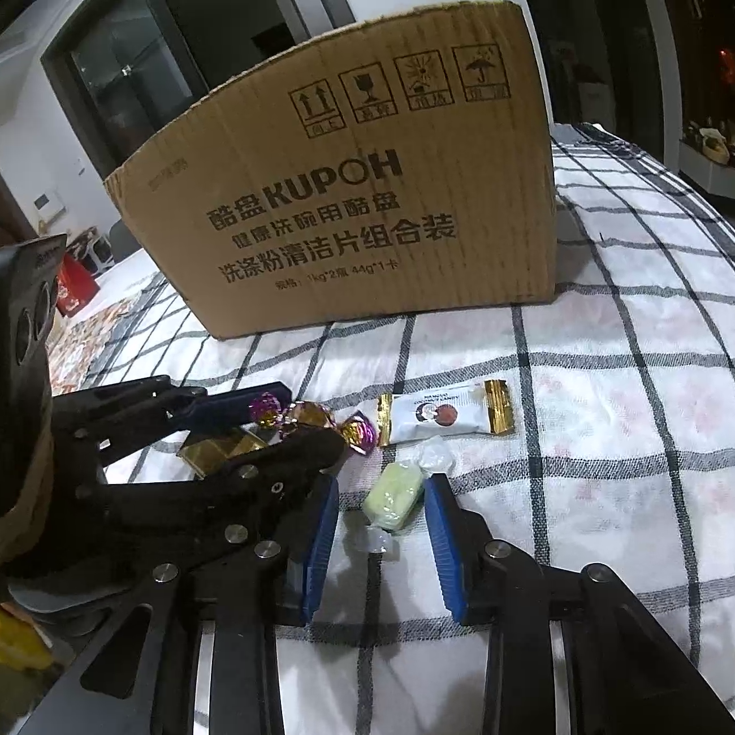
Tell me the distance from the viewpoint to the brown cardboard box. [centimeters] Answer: 12.3 centimeters
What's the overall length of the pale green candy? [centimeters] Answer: 2.6 centimeters
